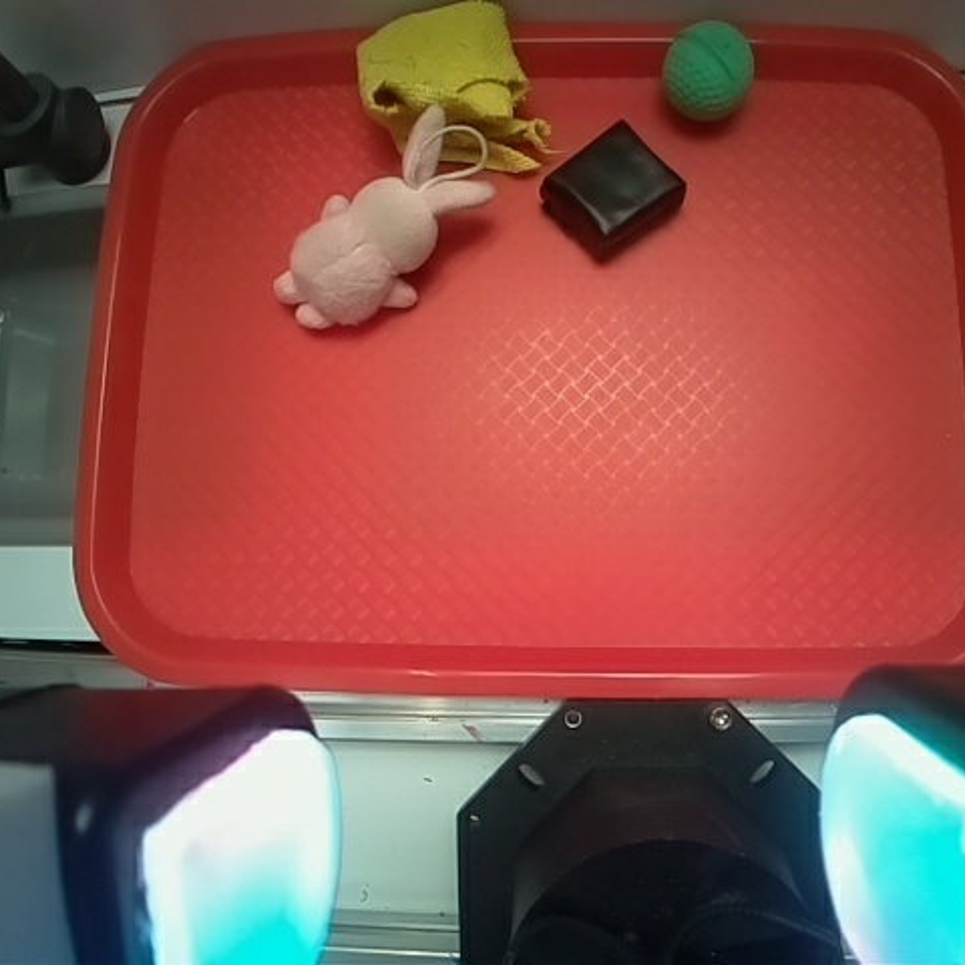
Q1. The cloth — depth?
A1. The cloth sits about 28.0 cm away.

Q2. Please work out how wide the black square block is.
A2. Around 5.0 cm across.

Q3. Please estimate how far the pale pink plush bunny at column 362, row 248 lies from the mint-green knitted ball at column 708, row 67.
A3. About 16.9 cm apart.

